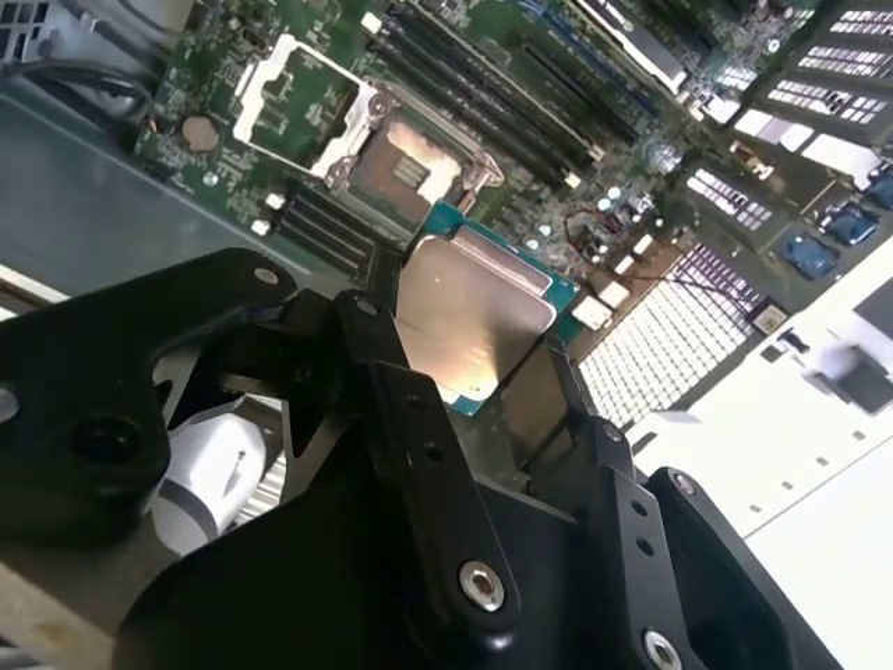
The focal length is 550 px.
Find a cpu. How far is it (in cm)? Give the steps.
Location: (469, 328)
Edges: (400, 272), (525, 354)
Size in the image = √((525 − 400)² + (354 − 272)²) = 149 px
True size ≈ 4.0 cm
Depth = focal length × true size ÷ size in the image = 550 × 4.0 ÷ 149 = 14.8 cm
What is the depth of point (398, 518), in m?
0.069
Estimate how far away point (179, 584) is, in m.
0.056
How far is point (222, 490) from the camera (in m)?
0.427
